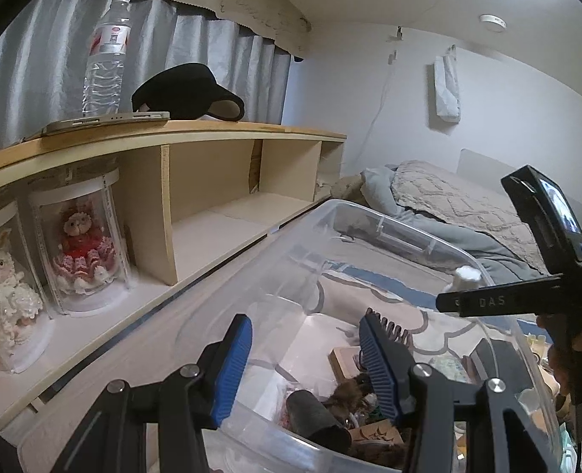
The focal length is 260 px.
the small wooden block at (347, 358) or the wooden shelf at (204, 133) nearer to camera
small wooden block

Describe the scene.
A black gripper reaches over a large clear bin holding a jumble of small objects. To the left is a light wooden shelf with a dark cap and a bottle on top, and small plush toys in clear containers below. Behind the bin are a pale wall, grey curtains and some bedding.

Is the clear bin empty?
No, it holds a mix of small items.

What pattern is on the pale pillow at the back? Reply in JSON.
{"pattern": "quilted"}

